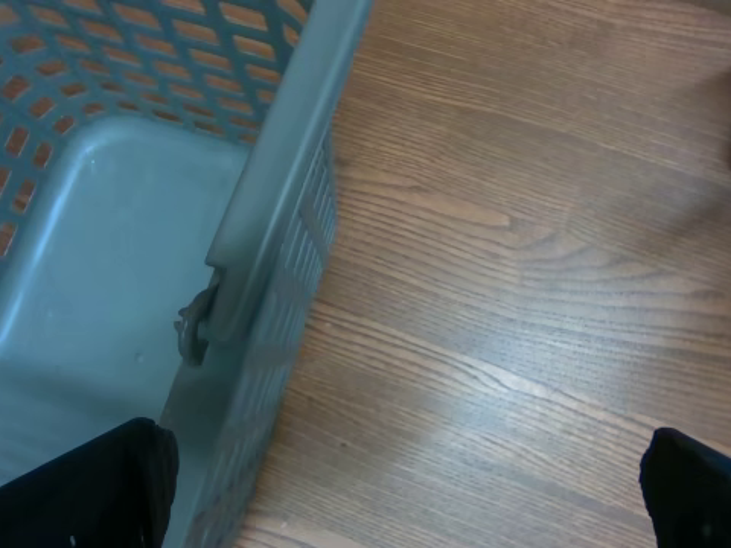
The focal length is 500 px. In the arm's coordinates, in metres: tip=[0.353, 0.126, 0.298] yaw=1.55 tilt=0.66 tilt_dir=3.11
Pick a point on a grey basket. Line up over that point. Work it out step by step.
Grey basket: pixel (105, 107)
Spot straight below the gripper: (398, 394)
Error right in the image: about -0.234 m
Error up in the image: about 0.220 m
Image right, in the arm's axes = (cos(yaw), sin(yaw)) = (cos(1.55), sin(1.55)) = (0.021, 1.000)
Image up, in the arm's axes = (-sin(yaw), cos(yaw)) = (-1.000, 0.021)
Move = error right * image right + error up * image up = -0.234 * (0.021, 1.000) + 0.220 * (-1.000, 0.021) = (-0.225, -0.229) m
Target = tip + move = (0.353, 0.126) + (-0.225, -0.229) = (0.128, -0.103) m
Distance to move = sqrt((-0.225)^2 + (-0.229)^2) = 0.321 m
Lined up already (within 0.02 m)? 0.321 >= 0.02, so no
